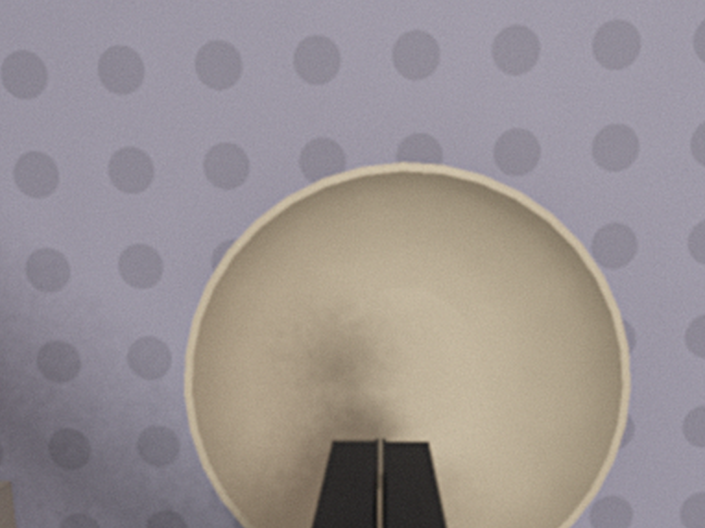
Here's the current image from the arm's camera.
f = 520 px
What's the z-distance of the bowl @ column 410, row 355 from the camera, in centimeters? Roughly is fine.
Somewhere near 25 cm.

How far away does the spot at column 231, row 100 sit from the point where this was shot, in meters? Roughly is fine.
0.25 m, roughly.

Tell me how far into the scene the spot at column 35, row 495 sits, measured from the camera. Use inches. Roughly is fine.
Its depth is about 11 in.

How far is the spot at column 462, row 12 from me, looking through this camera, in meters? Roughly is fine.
It's 0.24 m away.

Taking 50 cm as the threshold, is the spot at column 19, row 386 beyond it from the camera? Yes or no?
No.

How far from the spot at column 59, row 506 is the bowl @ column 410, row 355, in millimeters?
198 mm

